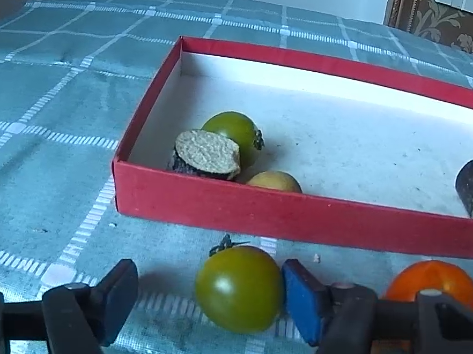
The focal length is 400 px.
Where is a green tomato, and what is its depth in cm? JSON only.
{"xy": [231, 125], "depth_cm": 21.4}
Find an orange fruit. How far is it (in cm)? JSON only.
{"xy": [440, 275], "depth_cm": 14.0}
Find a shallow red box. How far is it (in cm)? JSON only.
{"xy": [377, 144], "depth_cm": 27.6}
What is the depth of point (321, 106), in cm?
31.2
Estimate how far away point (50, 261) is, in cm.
16.9
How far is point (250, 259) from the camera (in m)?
0.135
